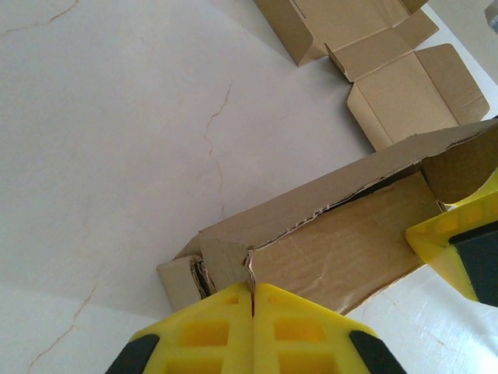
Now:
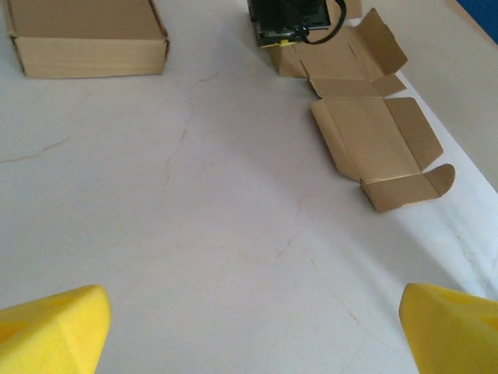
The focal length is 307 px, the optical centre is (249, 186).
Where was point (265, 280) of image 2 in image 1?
hidden
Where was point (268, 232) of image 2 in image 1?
hidden
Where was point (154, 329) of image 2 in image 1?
out of view
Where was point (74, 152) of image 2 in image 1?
[112, 300]
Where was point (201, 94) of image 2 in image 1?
[221, 138]
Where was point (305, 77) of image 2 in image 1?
[325, 54]
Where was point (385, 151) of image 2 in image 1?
[430, 128]
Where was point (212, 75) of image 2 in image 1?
[223, 100]
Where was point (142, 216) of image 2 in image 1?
hidden
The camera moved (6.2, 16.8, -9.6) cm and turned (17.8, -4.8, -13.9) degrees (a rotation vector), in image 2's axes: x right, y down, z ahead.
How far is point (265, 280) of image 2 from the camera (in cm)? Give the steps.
Match in image 1: hidden, so can't triangulate
Depth by eye ≈ 32.3 cm
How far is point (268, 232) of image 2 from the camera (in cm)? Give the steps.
Match in image 1: hidden, so can't triangulate
Depth by eye ≈ 34.9 cm
